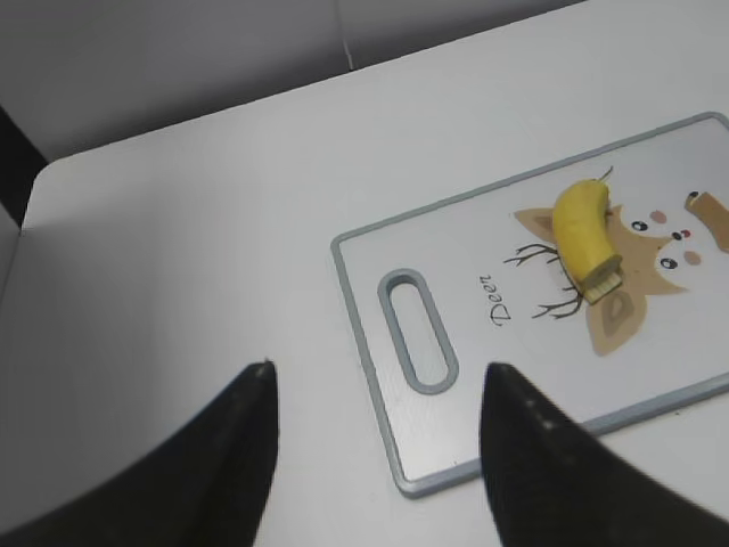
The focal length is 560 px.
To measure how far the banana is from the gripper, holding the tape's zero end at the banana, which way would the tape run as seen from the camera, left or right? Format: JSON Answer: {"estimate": "left"}
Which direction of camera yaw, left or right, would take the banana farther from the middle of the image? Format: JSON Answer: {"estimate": "left"}
